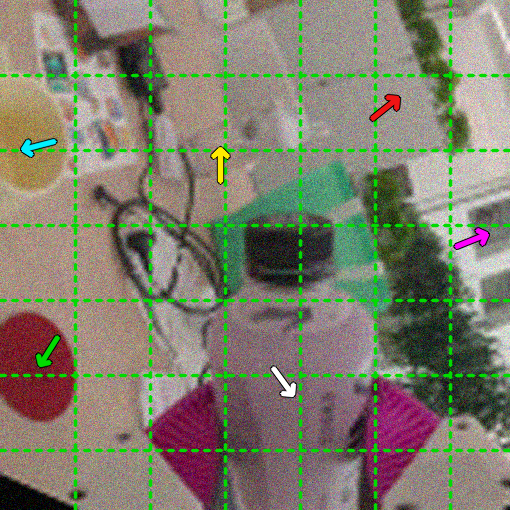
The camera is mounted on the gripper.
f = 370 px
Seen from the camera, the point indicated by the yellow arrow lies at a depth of 57 centimetres.
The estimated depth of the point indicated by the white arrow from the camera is 9 centimetres.
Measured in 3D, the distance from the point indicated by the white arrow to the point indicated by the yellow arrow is 53 centimetres.
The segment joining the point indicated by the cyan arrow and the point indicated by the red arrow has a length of 286 centimetres.
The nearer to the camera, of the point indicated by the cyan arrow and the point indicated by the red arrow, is the point indicated by the cyan arrow.
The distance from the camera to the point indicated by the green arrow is 26 centimetres.
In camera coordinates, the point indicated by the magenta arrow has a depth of 570 centimetres.
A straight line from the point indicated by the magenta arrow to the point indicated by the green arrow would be 698 centimetres long.
